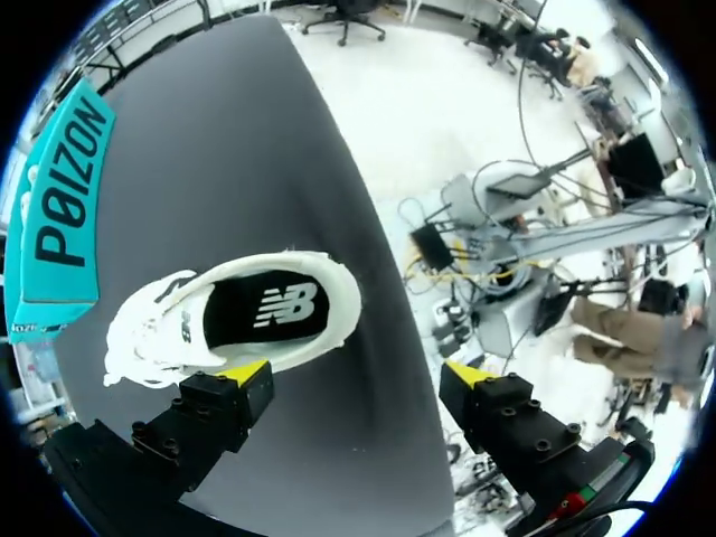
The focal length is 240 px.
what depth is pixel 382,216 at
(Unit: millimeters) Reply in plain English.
Pixel 382,216 has a depth from the camera of 955 millimeters.

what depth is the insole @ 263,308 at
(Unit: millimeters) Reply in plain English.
The insole @ 263,308 has a depth from the camera of 184 millimeters.

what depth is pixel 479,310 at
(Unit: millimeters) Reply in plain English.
Pixel 479,310 has a depth from the camera of 923 millimeters.

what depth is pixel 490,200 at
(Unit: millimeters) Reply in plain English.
Pixel 490,200 has a depth from the camera of 769 millimeters.

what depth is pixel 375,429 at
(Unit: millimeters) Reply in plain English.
Pixel 375,429 has a depth from the camera of 230 millimeters.

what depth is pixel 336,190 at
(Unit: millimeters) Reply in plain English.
Pixel 336,190 has a depth from the camera of 246 millimeters.

